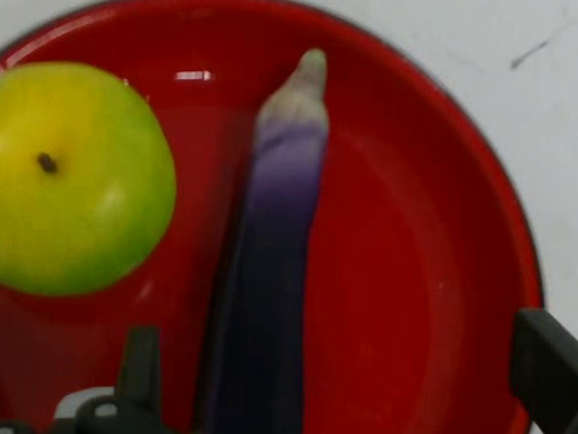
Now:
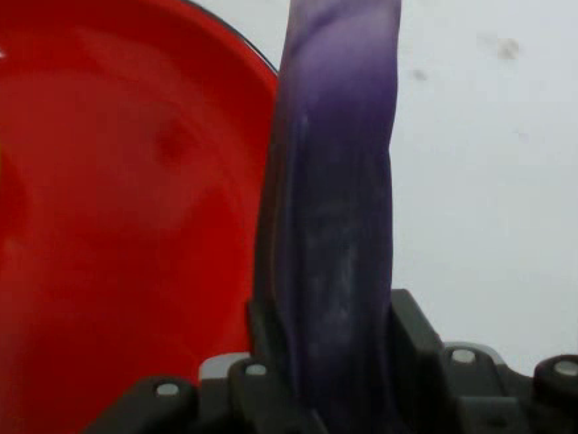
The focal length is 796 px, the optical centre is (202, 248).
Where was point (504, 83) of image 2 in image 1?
out of view
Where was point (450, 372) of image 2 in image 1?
on the gripper
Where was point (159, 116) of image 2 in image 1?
[350, 172]
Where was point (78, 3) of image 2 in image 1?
[286, 31]
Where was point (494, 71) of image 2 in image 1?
out of view
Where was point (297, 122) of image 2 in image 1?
moved
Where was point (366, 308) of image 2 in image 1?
moved
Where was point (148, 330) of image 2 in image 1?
[310, 421]
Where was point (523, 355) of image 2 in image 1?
out of view
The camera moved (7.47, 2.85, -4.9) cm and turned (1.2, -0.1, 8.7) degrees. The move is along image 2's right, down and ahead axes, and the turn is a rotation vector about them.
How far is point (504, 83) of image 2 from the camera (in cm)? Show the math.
Same point in image 1: out of view, so can't triangulate
Estimated depth ≈ 38.5 cm
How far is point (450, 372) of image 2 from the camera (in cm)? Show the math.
Same point in image 1: it moves with the camera, so can't triangulate
Estimated depth ≈ 14.4 cm
